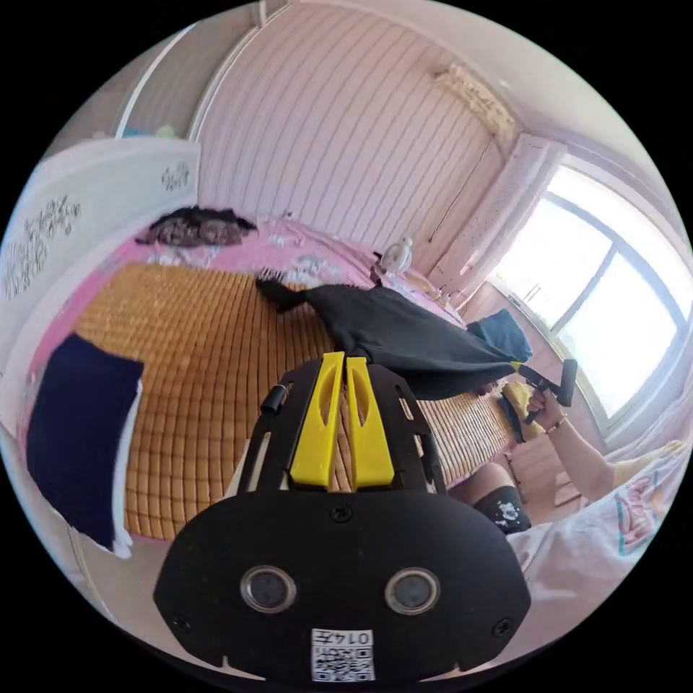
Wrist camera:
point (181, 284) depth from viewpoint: 50.7 cm
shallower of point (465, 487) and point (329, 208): point (465, 487)
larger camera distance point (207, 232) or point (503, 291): point (503, 291)
